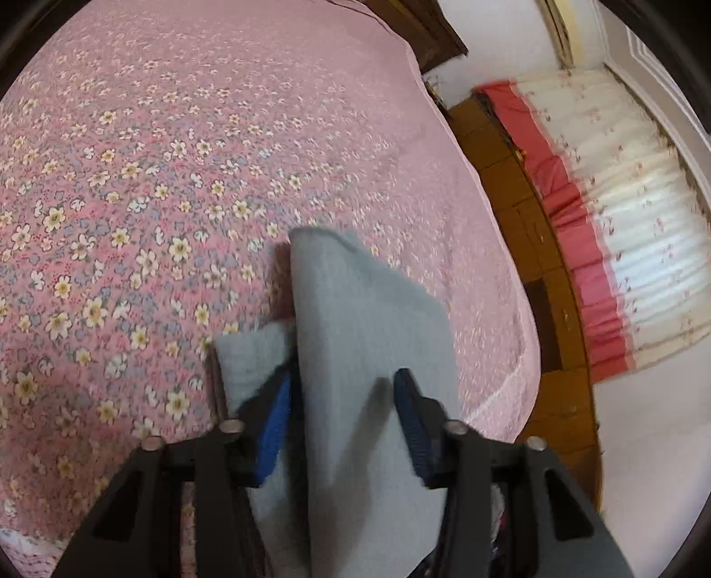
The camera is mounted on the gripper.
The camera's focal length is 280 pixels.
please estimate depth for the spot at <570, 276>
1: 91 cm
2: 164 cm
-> 2
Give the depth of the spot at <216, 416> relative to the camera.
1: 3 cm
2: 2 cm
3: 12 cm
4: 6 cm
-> 3
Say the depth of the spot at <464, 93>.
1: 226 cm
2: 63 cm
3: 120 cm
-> 1
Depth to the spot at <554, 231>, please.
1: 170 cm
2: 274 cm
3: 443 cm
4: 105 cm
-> 1
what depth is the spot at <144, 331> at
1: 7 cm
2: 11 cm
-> 2
